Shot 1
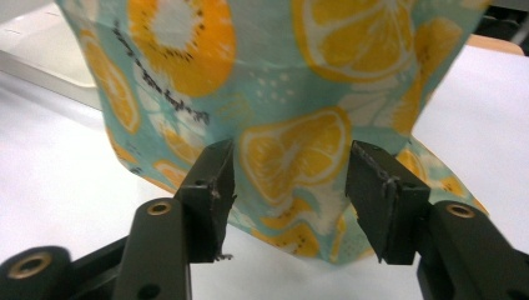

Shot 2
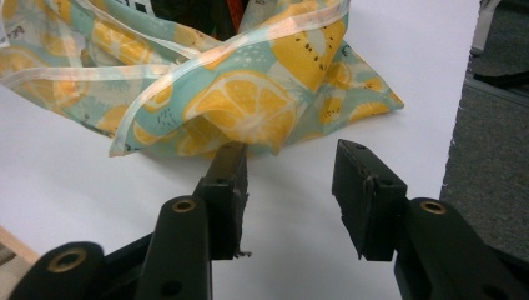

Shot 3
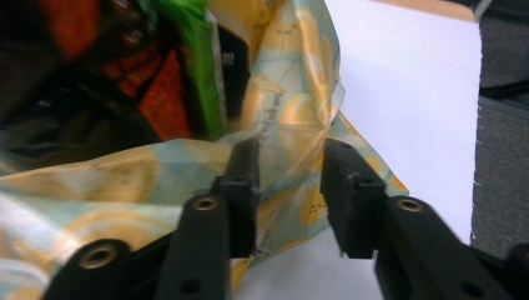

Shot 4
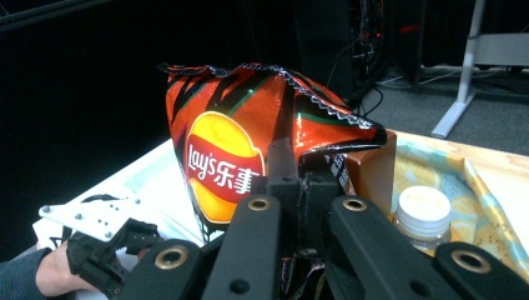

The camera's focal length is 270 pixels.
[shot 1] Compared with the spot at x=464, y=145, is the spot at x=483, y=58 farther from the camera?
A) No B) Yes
B
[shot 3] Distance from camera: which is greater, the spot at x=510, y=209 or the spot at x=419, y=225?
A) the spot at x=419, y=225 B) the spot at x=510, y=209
B
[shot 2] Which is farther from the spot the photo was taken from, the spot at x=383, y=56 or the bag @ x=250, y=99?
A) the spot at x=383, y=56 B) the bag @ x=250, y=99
A
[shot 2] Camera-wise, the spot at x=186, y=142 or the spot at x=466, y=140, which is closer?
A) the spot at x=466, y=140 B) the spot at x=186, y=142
B
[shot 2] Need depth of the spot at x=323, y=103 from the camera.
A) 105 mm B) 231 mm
B
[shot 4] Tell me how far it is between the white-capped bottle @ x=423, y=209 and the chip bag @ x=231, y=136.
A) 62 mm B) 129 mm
B
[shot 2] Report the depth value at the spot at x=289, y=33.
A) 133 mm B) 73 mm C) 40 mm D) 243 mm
A
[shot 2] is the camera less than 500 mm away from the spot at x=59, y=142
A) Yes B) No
A
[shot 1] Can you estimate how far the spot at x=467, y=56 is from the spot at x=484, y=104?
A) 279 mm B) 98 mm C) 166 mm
B
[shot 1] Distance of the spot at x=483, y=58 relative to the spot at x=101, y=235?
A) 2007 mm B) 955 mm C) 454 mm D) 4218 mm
C
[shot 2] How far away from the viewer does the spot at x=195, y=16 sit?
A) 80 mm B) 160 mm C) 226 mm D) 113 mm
B
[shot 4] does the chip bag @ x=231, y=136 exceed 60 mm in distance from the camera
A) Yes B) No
A
